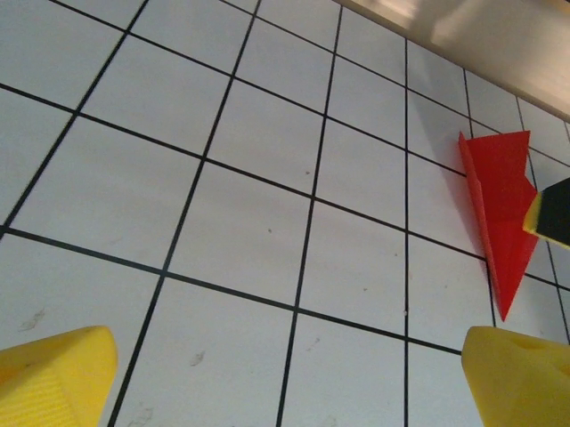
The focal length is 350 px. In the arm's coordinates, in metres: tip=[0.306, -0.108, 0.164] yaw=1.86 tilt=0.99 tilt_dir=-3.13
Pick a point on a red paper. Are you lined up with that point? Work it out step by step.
Red paper: pixel (501, 191)
Where the gripper would land, going straight down: (192, 371)
Gap right in the image ≈ 0.310 m
Gap up in the image ≈ 0.186 m
Image right, in the arm's axes = (cos(yaw), sin(yaw)) = (cos(1.86), sin(1.86)) = (-0.285, 0.958)
Image up, in the arm's axes = (-sin(yaw), cos(yaw)) = (-0.958, -0.285)
Move = gap right × image right + gap up × image up = 0.310 × (-0.285, 0.958) + 0.186 × (-0.958, -0.285) = (-0.267, 0.244) m
New position = tip + move = (0.306, -0.108) + (-0.267, 0.244) = (0.039, 0.136) m
Distance to move = √((-0.267)² + 0.244²) = 0.362 m
Lined up (within 0.02 m)? 0.362 ≥ 0.02, so no
